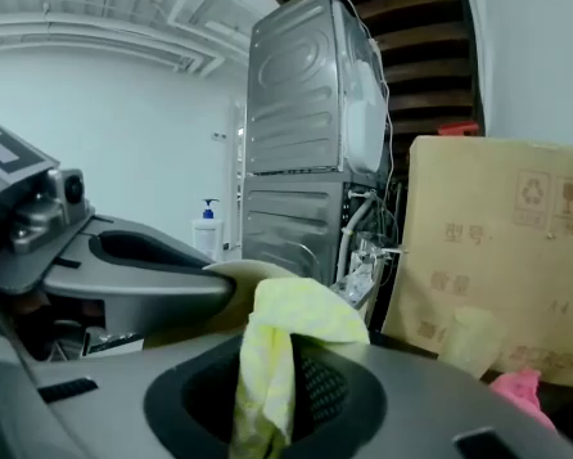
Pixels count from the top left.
Looking through the camera, the bowl at 253,271 is about 115 mm away.
Relative to the camera, the point at 402,106 sits at a depth of 1390 mm.
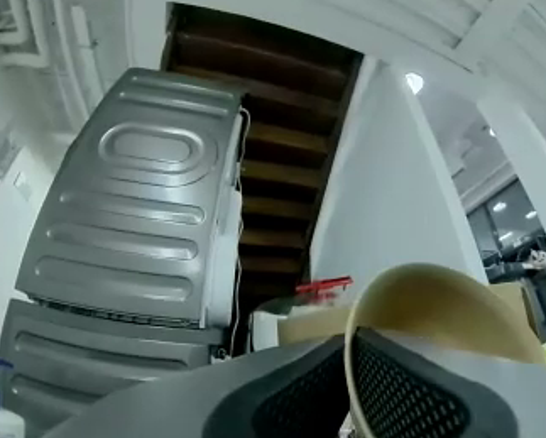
Looking through the camera, the point at 436,82 is about 1347 mm away.
Relative to the camera, the bowl at 450,306 sits at a depth of 120 mm.
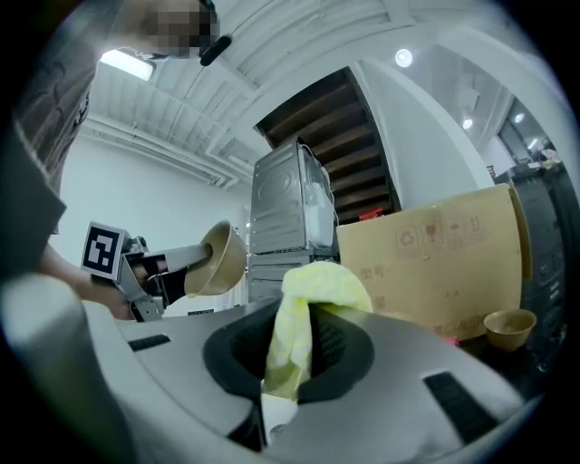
Looking through the camera, the point at 361,213 is about 1905 mm away.
Relative to the camera, the point at 268,163 sits at a depth of 1015 mm.
